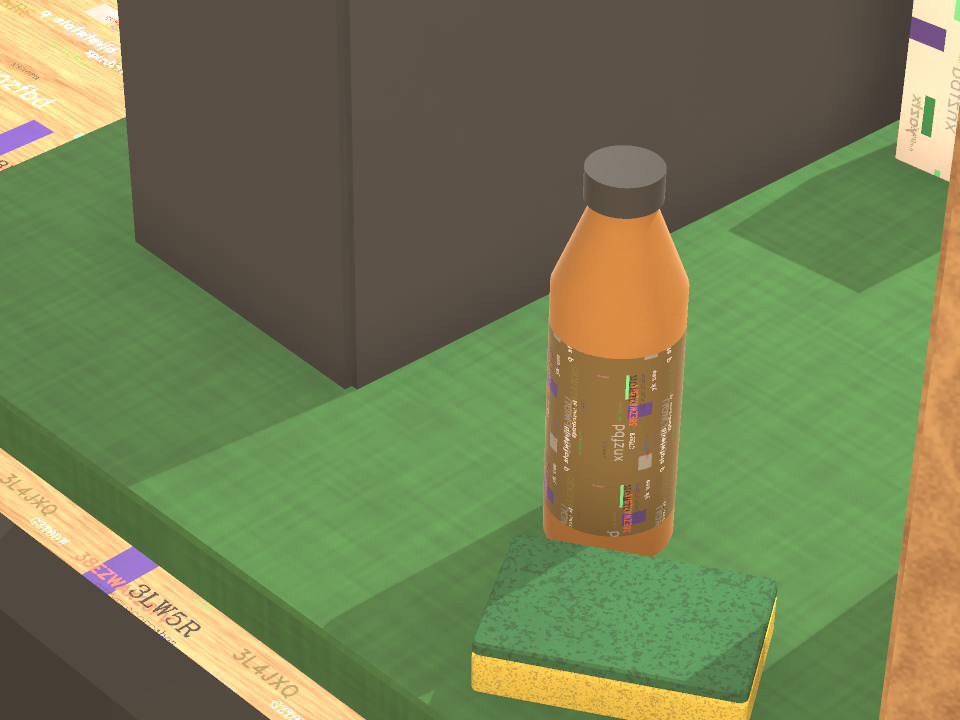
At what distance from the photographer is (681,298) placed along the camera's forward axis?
3.270 ft

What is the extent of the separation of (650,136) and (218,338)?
21.3 cm

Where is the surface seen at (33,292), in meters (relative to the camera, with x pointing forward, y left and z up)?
(1.205, 0.200, 0.030)

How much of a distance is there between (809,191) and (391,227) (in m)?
0.256

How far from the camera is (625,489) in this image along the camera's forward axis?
1032mm

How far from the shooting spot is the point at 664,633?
0.984 meters

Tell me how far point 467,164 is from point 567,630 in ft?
0.772

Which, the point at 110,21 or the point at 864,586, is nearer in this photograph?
the point at 864,586

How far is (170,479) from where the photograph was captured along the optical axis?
1.096 metres

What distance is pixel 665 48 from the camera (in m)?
1.185

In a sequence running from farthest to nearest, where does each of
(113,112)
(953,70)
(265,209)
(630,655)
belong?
(113,112) > (953,70) > (265,209) > (630,655)

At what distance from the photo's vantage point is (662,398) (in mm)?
1014

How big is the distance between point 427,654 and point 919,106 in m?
0.423

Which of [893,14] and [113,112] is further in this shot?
[113,112]

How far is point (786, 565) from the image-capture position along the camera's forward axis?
1.055m

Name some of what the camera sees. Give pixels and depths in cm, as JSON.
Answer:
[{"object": "sponge", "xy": [623, 633], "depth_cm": 98.4}]

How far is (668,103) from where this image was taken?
3.952ft

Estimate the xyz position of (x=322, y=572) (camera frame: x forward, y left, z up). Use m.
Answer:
(1.049, 0.061, -0.083)
